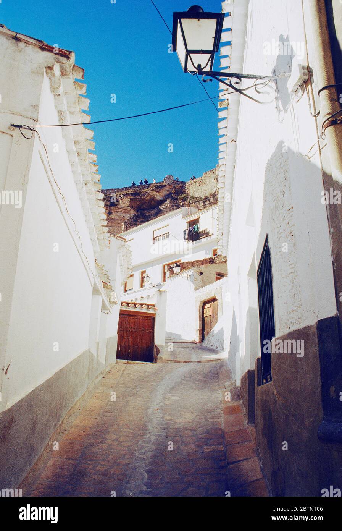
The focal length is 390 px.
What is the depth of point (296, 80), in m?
2.910
